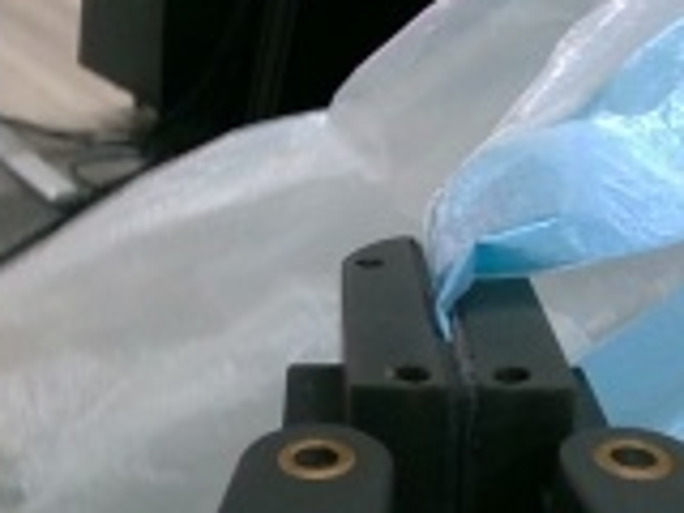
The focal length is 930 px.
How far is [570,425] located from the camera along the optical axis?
86 mm

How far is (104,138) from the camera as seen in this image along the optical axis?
225.3cm

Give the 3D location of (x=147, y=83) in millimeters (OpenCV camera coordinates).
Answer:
(-418, -368, 2047)

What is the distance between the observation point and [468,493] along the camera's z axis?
0.087 meters

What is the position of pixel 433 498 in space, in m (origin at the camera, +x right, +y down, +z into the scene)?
(0.009, 0.023, 0.086)

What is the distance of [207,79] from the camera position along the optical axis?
1.974 metres

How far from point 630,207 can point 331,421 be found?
50mm

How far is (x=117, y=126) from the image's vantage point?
7.646 feet

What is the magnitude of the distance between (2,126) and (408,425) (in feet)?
7.229

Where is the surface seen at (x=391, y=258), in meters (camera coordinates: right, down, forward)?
(0.006, 0.000, 0.121)

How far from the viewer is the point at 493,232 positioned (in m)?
0.113

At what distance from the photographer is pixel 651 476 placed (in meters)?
0.074

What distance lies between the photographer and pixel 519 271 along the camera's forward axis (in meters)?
0.114

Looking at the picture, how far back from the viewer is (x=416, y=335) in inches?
3.72
